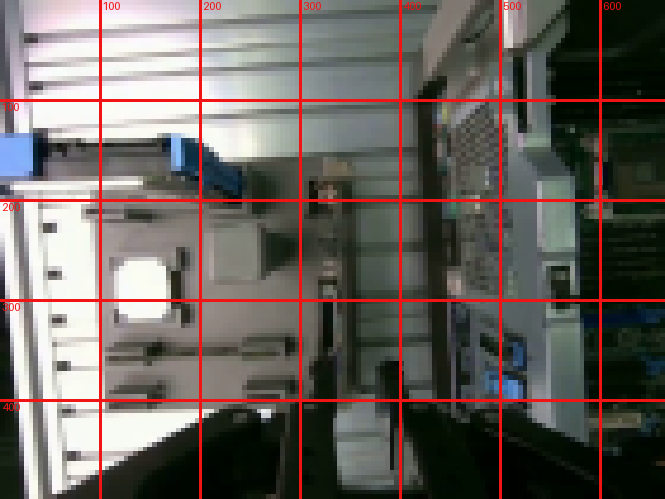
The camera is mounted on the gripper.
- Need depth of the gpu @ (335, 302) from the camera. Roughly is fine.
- roughly 0.27 m
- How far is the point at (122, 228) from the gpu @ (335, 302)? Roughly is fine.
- roughly 0.20 m
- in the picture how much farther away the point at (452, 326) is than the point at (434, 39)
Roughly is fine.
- roughly 0.07 m
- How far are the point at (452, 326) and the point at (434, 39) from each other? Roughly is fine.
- roughly 0.21 m
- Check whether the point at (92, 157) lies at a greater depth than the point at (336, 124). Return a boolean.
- false
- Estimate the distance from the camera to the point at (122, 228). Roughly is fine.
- roughly 0.34 m
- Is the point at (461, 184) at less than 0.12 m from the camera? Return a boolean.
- false
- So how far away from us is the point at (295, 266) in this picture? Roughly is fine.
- roughly 0.34 m
